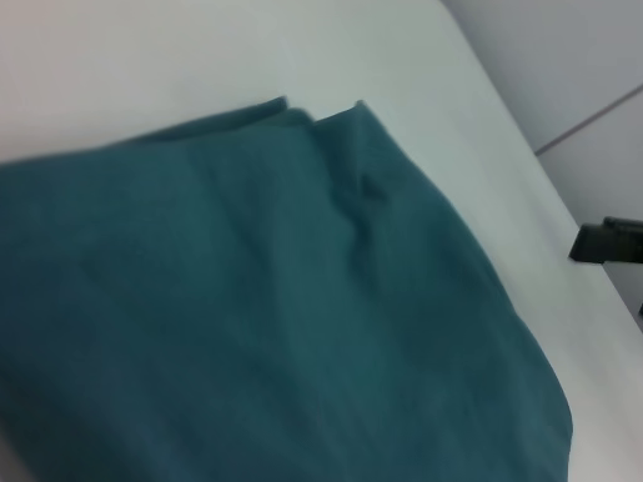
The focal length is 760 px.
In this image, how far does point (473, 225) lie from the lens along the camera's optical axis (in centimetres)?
55.3

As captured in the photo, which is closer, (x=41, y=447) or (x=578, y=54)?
(x=41, y=447)

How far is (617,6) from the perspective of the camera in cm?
75.7

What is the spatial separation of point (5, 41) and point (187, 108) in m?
0.089

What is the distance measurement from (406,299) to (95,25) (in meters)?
0.183

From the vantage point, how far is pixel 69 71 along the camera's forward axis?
11.86 inches

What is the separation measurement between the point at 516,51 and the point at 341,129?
0.507 meters

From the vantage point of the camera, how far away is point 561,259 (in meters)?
0.670

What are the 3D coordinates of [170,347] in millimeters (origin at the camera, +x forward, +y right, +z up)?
(240, -48, -34)

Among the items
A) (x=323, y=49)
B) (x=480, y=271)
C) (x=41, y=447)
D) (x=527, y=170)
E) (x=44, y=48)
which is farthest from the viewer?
(x=527, y=170)

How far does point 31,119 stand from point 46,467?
0.422 feet

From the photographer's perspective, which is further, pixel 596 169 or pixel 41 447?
pixel 596 169

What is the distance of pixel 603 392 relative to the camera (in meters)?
0.576

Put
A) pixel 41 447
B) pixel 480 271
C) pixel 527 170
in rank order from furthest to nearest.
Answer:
pixel 527 170 > pixel 480 271 > pixel 41 447

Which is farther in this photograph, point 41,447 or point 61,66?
point 61,66

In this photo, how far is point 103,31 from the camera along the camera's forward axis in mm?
331

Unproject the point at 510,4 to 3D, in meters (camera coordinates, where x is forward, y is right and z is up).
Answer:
(0.811, 0.197, 0.248)

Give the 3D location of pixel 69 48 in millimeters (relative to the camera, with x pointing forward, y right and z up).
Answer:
(309, -102, 78)

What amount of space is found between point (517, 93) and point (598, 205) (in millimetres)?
145

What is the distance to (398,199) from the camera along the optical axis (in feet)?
1.237

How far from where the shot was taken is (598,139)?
2.550 feet

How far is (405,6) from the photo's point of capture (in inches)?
27.68

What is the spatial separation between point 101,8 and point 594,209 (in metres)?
0.586
